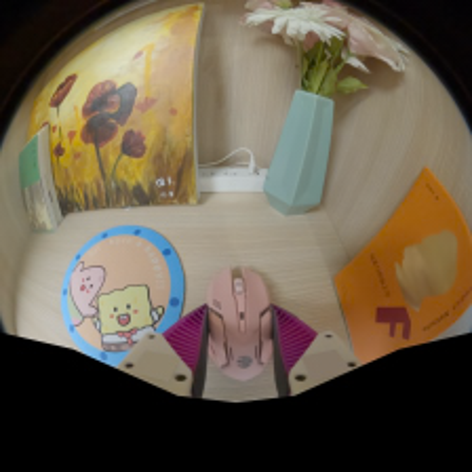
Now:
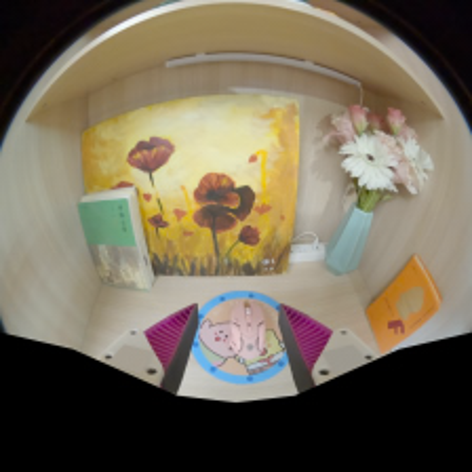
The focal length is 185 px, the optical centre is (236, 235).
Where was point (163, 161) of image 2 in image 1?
[67, 91]
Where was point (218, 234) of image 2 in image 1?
[101, 149]
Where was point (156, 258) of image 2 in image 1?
[60, 192]
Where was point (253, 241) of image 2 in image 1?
[139, 151]
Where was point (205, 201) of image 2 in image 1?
[90, 113]
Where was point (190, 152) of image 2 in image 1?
[86, 74]
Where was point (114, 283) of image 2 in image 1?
[36, 228]
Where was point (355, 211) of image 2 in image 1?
[296, 94]
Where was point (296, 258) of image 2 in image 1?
[219, 185]
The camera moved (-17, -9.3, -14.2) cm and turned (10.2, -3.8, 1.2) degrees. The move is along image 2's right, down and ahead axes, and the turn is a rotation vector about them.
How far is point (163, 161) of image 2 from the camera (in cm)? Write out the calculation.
Match in image 1: (67, 91)
Lens distortion: too large to triangulate
Estimated depth ~ 31.7 cm
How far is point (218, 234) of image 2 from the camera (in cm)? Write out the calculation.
Match in image 1: (101, 149)
Lens distortion: too large to triangulate
Estimated depth ~ 39.0 cm
